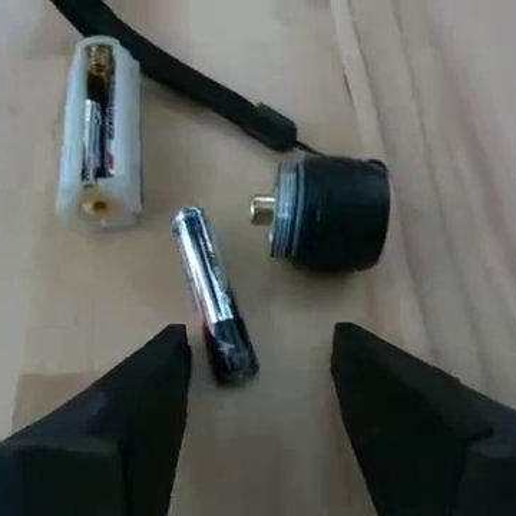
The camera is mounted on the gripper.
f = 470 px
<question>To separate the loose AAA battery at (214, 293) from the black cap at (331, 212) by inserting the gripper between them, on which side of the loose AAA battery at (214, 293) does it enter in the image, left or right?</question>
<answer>right</answer>
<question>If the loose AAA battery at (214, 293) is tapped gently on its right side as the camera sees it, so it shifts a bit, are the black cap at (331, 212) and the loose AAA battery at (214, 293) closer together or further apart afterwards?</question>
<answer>further apart</answer>
